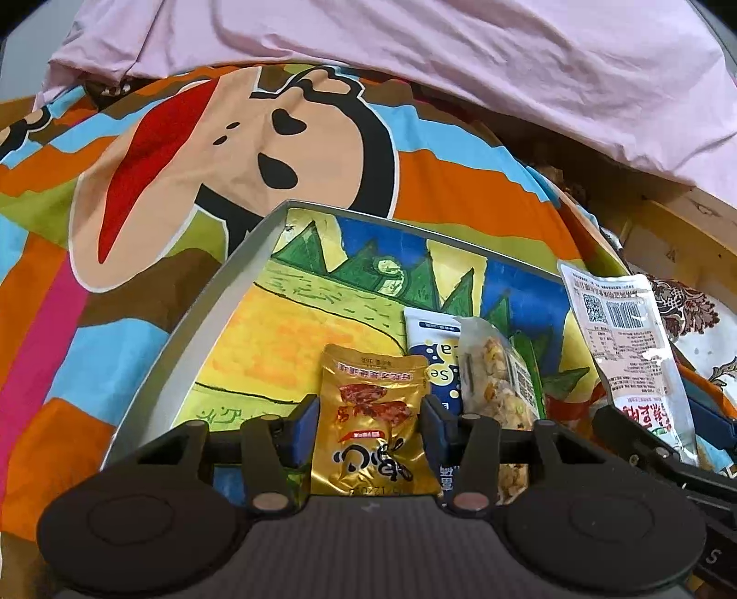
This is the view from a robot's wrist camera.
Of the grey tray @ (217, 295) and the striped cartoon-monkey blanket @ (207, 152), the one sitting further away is the striped cartoon-monkey blanket.
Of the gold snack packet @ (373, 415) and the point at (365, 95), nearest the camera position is the gold snack packet @ (373, 415).
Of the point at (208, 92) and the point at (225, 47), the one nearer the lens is the point at (208, 92).
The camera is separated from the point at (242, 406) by 6.5 inches.
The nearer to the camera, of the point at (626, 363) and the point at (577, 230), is the point at (626, 363).
